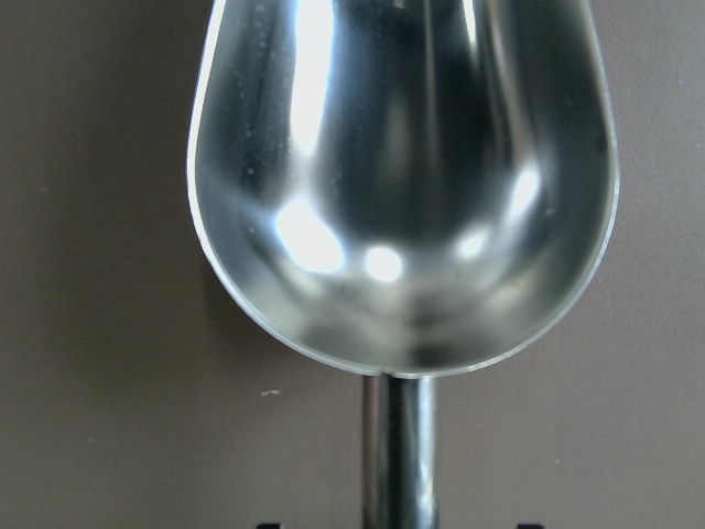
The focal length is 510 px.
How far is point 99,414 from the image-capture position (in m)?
0.161

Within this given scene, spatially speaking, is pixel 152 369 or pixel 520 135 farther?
pixel 152 369

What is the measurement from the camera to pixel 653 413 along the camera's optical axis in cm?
16.9

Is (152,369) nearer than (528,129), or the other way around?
(528,129)

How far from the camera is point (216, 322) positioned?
6.28 inches

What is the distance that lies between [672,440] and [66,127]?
0.217 meters

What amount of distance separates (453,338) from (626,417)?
0.087m

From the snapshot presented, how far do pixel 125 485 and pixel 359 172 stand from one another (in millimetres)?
125

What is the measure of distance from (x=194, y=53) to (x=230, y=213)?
0.203 ft

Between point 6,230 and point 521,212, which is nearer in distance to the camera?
point 521,212

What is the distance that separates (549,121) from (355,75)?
51mm

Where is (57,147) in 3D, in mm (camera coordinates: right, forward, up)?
(-88, 152, 35)

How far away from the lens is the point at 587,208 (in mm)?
131

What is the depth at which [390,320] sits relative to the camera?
124 millimetres

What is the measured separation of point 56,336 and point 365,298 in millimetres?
101

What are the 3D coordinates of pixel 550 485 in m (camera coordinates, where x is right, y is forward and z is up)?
(0.066, 0.170, -0.074)

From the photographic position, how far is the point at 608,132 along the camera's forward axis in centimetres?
13.2

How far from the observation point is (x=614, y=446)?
16.9cm

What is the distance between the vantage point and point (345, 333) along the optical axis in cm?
12.1

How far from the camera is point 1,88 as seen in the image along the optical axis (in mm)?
149

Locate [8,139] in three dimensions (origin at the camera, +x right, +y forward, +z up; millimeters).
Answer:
(-103, 151, 37)
